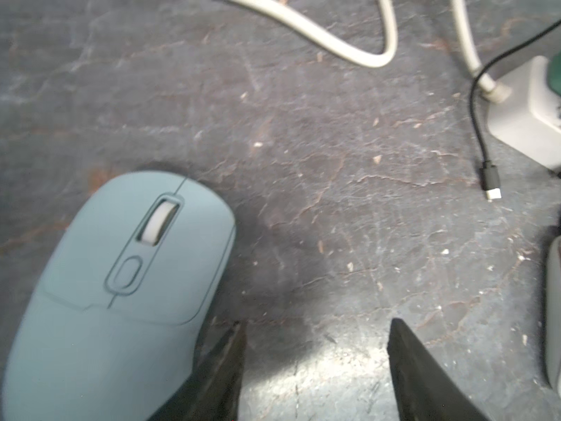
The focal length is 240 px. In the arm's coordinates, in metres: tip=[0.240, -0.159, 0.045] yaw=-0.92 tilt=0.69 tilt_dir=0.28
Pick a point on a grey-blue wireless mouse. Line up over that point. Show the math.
Grey-blue wireless mouse: pixel (121, 284)
Spot straight below the gripper: (297, 314)
Gap right in the image ~ -0.071 m
Gap up in the image ~ 0.021 m
Image right, in the arm's axes = (cos(yaw), sin(yaw)) = (cos(-0.92), sin(-0.92)) = (0.606, -0.796)
Image up, in the arm's axes = (-sin(yaw), cos(yaw)) = (0.796, 0.606)
Move = gap right * image right + gap up * image up = -0.071 * (0.606, -0.796) + 0.021 * (0.796, 0.606) = (-0.026, 0.069) m
Target = tip + move = (0.240, -0.159) + (-0.026, 0.069) = (0.214, -0.090) m
Distance to move = sqrt((-0.026)**2 + 0.069**2) = 0.074 m
Lined up before the move (within 0.02 m)? 0.074 >= 0.02, so no
